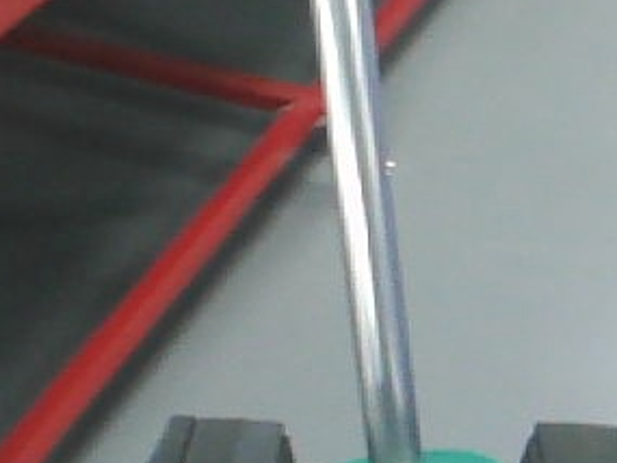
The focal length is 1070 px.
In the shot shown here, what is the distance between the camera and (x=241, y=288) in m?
1.69

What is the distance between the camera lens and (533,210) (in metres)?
1.71

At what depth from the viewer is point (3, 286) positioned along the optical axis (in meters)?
1.76

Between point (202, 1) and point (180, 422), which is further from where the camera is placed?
point (202, 1)

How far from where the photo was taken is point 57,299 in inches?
67.59

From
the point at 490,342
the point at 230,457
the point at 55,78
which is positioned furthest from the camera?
the point at 55,78

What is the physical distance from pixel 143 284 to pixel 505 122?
0.73 metres

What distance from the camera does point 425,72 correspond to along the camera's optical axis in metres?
2.03

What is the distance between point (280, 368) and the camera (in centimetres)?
156.4

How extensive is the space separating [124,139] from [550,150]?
76.6cm

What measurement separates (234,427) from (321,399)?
4.639 ft

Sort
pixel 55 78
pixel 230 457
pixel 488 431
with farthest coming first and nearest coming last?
1. pixel 55 78
2. pixel 488 431
3. pixel 230 457

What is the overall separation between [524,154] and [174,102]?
2.197ft

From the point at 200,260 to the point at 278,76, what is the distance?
0.57 meters

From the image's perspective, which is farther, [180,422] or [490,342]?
[490,342]

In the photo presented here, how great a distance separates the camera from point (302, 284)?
167.8 cm

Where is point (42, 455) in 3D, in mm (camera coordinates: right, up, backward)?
(-331, -281, -1395)

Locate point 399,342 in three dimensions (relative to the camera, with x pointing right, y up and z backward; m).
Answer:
(0.011, -0.013, -0.128)

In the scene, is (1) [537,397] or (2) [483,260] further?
(2) [483,260]

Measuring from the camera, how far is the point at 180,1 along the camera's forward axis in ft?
7.56

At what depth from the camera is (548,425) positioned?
0.11 meters

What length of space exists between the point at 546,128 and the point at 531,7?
0.40 m

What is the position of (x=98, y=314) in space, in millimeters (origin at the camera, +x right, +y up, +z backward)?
(-317, -127, -1676)
